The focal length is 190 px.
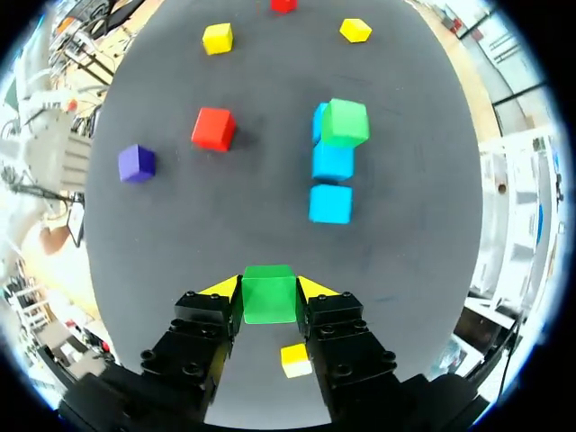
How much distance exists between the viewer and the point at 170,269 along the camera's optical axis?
181 millimetres

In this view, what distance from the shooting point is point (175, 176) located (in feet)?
0.583

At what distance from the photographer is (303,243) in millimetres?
183

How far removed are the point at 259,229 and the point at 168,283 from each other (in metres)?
0.126

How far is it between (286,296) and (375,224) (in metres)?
0.138

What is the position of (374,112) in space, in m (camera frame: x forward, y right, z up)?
(0.180, 0.116, 0.115)

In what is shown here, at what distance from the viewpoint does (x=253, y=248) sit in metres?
0.182

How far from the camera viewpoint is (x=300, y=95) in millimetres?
178

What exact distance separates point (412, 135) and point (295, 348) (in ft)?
0.983

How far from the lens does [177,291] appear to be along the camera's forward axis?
0.182 meters

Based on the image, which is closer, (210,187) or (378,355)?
(378,355)

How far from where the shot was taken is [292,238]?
18.2cm

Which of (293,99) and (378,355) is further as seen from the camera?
(293,99)

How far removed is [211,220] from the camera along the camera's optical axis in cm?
18.0

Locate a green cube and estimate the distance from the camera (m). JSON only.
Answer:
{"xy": [268, 301], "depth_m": 0.094}

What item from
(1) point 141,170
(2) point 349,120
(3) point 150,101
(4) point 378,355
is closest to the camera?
(4) point 378,355

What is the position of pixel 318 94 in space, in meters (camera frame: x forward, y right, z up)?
(0.178, 0.046, 0.128)

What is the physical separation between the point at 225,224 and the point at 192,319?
4.72 inches
